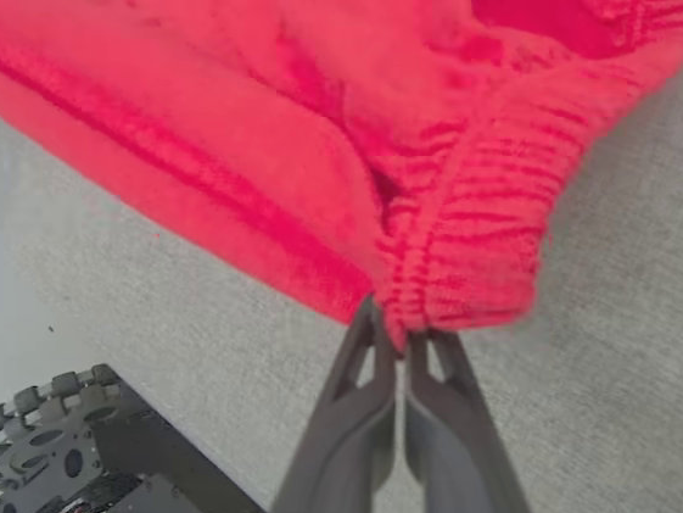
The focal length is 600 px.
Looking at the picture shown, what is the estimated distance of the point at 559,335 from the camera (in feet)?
0.467

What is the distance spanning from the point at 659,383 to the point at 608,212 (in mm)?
40

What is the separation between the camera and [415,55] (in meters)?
0.146

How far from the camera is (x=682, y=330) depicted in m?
0.128

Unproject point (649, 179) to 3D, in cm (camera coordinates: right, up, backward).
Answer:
(7.2, 1.8, -13.4)

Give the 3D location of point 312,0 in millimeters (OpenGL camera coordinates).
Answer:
(-8, 72, -164)

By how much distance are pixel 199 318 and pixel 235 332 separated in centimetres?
1.6

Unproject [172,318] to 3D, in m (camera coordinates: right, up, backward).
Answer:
(-0.057, -0.021, -0.212)

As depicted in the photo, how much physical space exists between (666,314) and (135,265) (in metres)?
0.176

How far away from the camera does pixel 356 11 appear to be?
0.518 ft

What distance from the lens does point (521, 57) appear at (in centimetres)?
13.7

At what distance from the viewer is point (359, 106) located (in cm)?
14.5

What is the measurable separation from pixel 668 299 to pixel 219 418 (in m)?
0.135

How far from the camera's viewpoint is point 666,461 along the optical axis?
128mm

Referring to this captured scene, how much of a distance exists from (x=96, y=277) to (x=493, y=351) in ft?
0.517

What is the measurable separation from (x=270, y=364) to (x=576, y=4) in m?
0.132

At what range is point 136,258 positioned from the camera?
226 millimetres

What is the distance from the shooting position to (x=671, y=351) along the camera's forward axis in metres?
0.129
